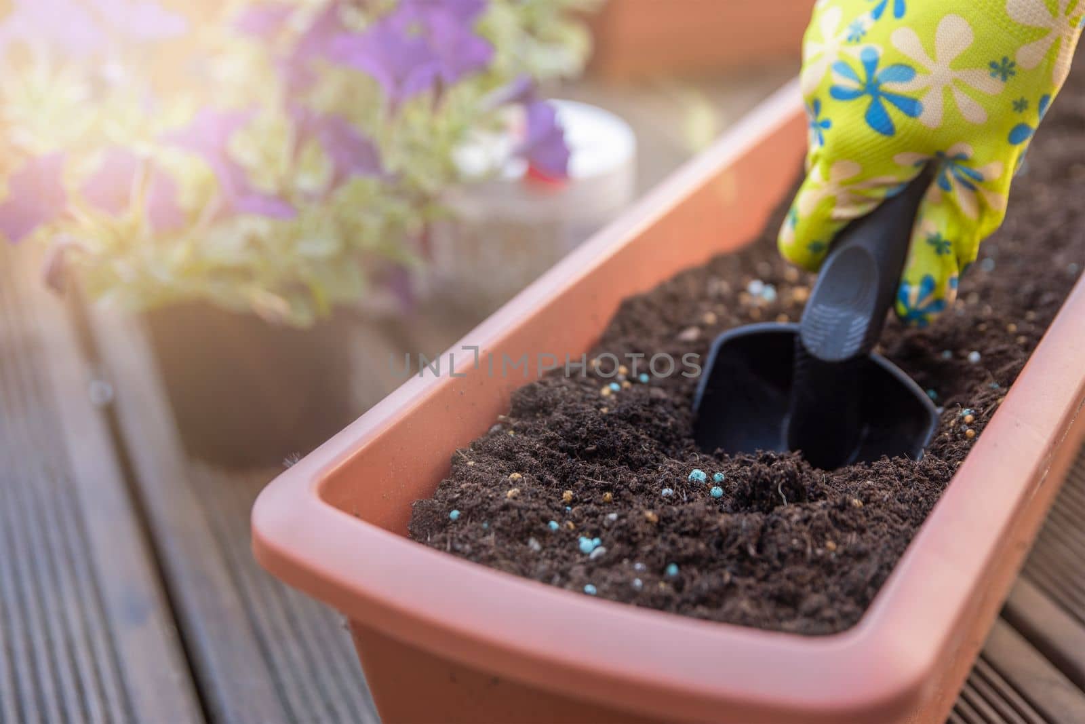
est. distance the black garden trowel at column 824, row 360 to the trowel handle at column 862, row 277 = 3.4 centimeters.
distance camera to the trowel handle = 47.6 centimeters.
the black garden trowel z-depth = 48.1 centimeters.
